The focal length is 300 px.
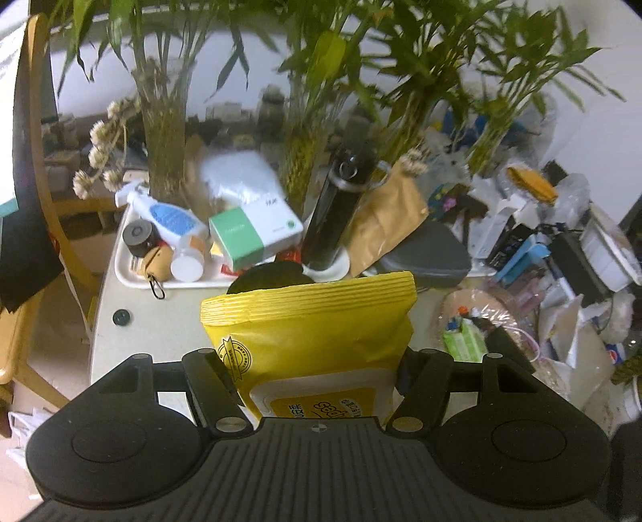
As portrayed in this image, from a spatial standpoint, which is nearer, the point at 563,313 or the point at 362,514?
the point at 362,514

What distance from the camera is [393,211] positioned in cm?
51.8

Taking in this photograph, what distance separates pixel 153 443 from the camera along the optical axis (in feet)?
0.162

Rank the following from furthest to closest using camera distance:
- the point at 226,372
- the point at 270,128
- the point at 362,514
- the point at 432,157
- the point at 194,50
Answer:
the point at 270,128, the point at 432,157, the point at 194,50, the point at 226,372, the point at 362,514

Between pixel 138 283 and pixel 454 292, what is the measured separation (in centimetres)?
60.0

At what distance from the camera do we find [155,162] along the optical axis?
18.44 inches

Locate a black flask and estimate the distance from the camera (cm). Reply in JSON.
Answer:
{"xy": [341, 209], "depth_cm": 45.3}

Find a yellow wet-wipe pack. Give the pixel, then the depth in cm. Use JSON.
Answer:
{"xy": [309, 333], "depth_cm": 9.6}

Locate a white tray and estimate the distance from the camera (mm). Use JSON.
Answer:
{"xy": [133, 277], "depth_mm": 439}

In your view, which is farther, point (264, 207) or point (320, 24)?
point (264, 207)

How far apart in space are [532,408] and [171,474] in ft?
0.279

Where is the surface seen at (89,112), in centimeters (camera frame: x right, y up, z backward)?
(-82.7, 56.1, -72.6)

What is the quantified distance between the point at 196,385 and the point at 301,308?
41 millimetres

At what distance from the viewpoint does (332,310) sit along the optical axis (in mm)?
95

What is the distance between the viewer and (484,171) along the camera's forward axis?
67.1cm

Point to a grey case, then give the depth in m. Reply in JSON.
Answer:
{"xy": [429, 257], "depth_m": 0.541}

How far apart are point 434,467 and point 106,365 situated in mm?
470

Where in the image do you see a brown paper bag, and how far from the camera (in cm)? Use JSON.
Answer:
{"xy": [385, 225], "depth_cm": 52.9}

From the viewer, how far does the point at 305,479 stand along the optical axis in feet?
0.150

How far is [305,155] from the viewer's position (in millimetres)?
515

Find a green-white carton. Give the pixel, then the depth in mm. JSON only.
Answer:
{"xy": [253, 233], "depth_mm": 460}

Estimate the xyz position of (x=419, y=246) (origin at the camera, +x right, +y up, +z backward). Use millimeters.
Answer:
(195, 42, -552)

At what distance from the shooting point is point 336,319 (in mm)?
95
